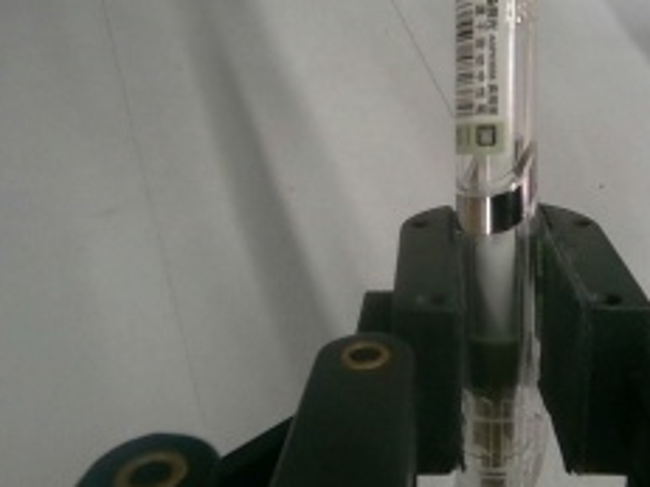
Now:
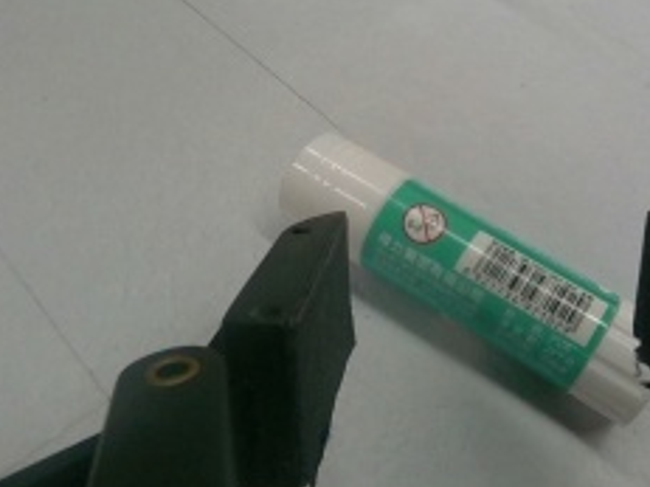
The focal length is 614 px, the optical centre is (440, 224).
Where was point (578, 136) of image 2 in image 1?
out of view
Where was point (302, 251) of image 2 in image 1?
on the gripper
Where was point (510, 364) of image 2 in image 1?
out of view
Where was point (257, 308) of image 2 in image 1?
on the gripper
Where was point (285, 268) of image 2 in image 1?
on the gripper
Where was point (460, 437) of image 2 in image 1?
out of view
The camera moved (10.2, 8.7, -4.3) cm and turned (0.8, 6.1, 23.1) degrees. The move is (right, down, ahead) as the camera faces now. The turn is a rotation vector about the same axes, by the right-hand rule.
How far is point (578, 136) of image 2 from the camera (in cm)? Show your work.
Same point in image 1: out of view, so can't triangulate
Depth ≈ 19.8 cm
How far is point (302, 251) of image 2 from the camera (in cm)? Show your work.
Same point in image 1: it moves with the camera, so can't triangulate
Depth ≈ 8.7 cm
